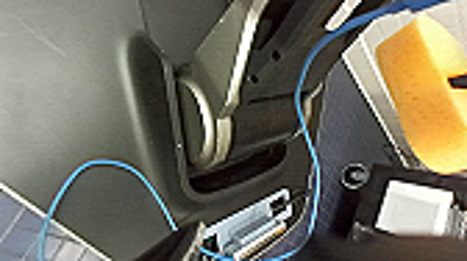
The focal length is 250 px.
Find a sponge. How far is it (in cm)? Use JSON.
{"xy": [421, 56], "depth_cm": 32.2}
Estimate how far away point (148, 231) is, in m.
0.31
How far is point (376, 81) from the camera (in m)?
1.27
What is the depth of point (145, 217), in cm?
30.6
